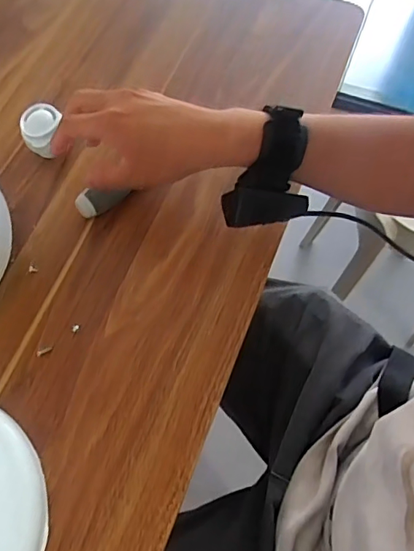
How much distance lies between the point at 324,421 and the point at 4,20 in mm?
606

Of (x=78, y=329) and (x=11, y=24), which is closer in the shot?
(x=78, y=329)

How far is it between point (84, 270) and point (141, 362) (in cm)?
10.6

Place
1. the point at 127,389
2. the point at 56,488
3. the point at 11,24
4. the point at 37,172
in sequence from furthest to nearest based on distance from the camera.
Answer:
the point at 11,24 → the point at 37,172 → the point at 127,389 → the point at 56,488

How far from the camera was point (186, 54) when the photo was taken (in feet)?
1.829

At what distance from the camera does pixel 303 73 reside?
58.3cm

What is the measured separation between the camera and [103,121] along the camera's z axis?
38.8 cm

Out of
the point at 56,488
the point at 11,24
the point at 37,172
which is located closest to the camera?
the point at 56,488

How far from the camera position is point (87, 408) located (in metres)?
0.385

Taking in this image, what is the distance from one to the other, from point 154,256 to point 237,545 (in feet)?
1.047

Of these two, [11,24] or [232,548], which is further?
[11,24]

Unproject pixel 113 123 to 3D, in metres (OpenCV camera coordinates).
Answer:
(-0.074, -0.118, 0.384)

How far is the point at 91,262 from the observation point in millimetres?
451

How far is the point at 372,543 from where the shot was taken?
1.117 ft

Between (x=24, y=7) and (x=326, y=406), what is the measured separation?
23.91 inches

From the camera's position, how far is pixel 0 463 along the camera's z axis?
0.351 metres

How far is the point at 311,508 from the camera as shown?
0.463 m

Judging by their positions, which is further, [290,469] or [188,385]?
[290,469]

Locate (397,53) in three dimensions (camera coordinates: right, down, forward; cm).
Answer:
(50.0, -58.4, 135.1)

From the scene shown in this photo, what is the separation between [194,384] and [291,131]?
21.7cm

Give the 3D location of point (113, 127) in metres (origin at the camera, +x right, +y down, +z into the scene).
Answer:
(-0.074, -0.117, 0.386)

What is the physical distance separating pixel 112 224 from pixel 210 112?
14.2 centimetres

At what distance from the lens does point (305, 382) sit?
56.7 centimetres
